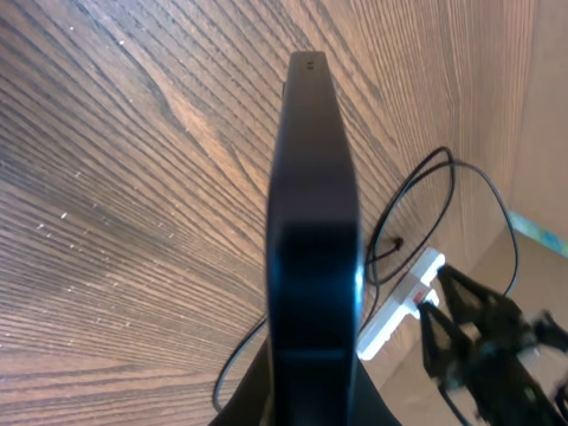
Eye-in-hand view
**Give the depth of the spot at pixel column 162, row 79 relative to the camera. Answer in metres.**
about 0.196m

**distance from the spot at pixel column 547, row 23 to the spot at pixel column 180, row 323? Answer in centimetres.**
about 52.4cm

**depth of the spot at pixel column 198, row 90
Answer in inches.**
about 8.3in

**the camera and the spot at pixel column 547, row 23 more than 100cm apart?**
no

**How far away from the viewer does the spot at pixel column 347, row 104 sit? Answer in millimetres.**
about 296mm

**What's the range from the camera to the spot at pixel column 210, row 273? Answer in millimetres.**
about 292mm

